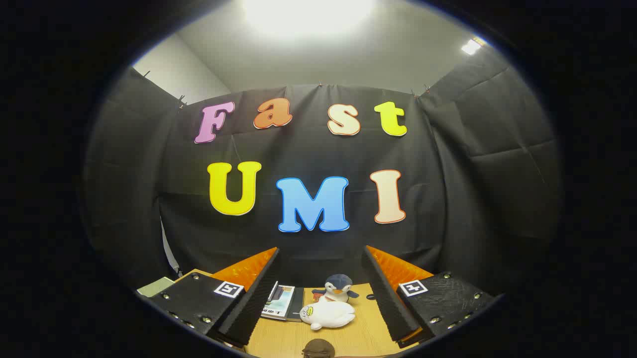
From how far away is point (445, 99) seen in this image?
2.147 ft

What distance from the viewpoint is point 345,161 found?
2.686 ft

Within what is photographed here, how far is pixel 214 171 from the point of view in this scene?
30.37 inches

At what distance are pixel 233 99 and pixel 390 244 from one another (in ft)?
4.765

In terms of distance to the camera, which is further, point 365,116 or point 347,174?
point 365,116

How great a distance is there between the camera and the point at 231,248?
70.6 cm

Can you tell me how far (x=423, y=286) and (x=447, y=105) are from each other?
1102 mm

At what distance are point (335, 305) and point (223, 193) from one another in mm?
783

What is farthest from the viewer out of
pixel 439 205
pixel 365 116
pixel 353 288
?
pixel 365 116

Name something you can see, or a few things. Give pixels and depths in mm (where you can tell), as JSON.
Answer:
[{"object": "ceiling light", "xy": [308, 12]}, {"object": "booklet", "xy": [281, 301], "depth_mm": 463}, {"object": "wooden table", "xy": [278, 338]}, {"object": "white plush seal", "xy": [328, 314]}, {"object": "small plush penguin", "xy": [339, 286], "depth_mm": 454}]

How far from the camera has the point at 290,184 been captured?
77.7 cm

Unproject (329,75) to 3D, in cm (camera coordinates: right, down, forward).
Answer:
(8.0, -179.7, 181.3)

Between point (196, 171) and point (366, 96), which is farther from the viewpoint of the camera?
point (366, 96)

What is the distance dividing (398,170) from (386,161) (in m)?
0.082

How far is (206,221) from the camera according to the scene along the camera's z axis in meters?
0.720

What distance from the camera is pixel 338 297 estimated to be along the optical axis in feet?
1.483

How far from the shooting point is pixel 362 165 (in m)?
0.817

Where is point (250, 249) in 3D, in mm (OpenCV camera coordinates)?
(-373, 371, 712)
